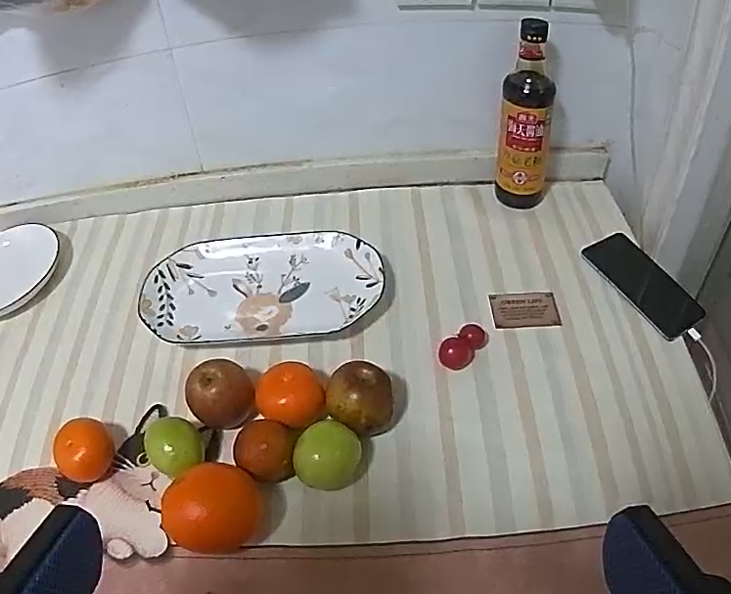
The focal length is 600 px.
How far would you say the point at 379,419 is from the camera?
53.2 centimetres

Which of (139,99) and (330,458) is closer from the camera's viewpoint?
(330,458)

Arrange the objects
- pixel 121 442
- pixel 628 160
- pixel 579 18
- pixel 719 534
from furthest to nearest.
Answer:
pixel 628 160, pixel 579 18, pixel 121 442, pixel 719 534

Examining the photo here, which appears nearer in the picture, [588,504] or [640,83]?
[588,504]

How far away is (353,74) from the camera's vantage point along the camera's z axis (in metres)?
0.698

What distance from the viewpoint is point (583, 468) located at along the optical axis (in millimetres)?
518

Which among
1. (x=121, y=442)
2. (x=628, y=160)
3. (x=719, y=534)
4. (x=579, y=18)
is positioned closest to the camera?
(x=719, y=534)

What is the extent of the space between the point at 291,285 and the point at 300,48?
0.279 m

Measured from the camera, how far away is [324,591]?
0.456 m

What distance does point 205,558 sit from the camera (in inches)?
18.87

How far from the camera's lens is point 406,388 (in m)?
0.592

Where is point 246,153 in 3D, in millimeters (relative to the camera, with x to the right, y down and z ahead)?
(-155, -190, 774)

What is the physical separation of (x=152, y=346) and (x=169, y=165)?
27.0 centimetres

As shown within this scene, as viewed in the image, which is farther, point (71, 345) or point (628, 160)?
point (628, 160)

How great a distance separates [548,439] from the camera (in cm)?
54.2

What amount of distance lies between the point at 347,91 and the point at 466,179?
204mm

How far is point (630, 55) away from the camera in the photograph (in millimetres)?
674

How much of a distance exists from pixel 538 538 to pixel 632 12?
0.600m

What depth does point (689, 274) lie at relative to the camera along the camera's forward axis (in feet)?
2.419

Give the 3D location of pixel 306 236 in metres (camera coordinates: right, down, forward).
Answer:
(-0.069, -0.072, 0.713)

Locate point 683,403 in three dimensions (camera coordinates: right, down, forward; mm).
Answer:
(328, 105, 558)

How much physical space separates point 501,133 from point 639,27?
230 mm

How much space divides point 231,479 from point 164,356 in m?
0.216
